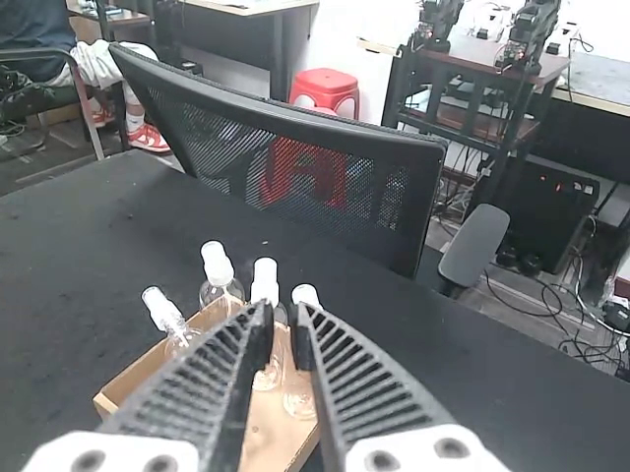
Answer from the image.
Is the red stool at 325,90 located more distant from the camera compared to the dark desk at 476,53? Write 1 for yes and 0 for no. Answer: 1
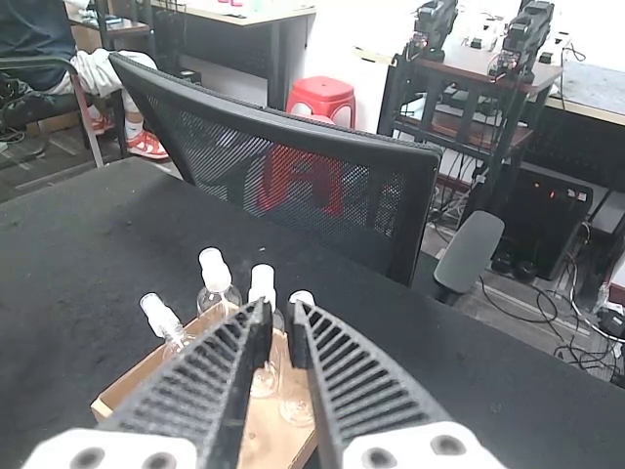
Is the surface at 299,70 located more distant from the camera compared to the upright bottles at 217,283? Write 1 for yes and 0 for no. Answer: 1
